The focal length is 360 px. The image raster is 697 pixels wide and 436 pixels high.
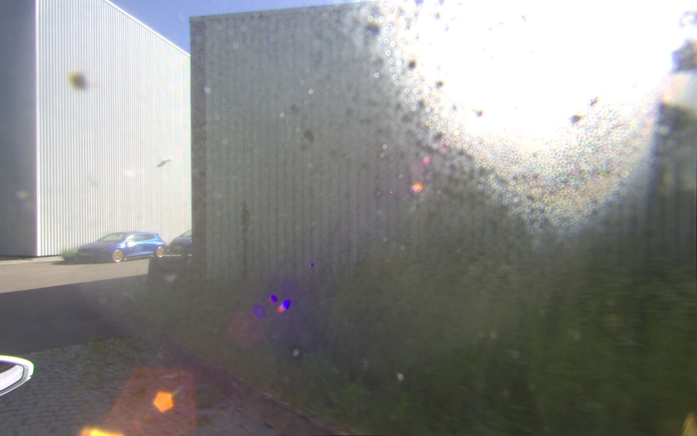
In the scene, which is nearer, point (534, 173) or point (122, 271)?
point (534, 173)

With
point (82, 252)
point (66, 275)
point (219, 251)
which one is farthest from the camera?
point (82, 252)

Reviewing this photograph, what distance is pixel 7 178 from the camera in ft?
59.9

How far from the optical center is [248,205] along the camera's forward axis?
724cm

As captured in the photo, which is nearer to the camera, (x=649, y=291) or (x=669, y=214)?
(x=649, y=291)

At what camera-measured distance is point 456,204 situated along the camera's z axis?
6.16 m

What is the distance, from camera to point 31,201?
17794 mm

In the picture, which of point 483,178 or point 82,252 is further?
point 82,252

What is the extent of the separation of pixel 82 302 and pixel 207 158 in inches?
151

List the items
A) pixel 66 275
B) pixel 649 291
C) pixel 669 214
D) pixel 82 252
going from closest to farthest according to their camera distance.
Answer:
pixel 649 291, pixel 669 214, pixel 66 275, pixel 82 252

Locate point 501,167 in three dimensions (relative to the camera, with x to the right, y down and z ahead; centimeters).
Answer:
(256, -93, 597)

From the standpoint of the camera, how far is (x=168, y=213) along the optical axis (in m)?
25.8

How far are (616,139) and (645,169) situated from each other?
0.61 metres

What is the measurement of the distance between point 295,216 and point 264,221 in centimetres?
68

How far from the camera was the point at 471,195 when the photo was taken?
6.10m

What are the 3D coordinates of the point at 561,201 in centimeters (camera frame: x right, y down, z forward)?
(343, -36, 576)

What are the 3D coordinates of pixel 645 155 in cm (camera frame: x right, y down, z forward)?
(452, -101, 542)

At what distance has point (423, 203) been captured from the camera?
6.30 m

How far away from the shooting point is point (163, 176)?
2532 centimetres

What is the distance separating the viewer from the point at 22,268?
1303 cm

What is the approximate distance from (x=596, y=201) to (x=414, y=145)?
3.01m

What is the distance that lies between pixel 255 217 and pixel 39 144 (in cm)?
1748

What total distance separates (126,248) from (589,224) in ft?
59.8
